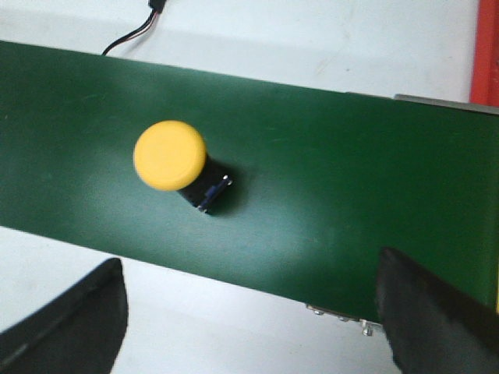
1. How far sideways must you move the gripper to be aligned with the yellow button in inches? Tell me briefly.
1.6 inches left.
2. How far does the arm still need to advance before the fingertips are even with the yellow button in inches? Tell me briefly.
3.2 inches forward.
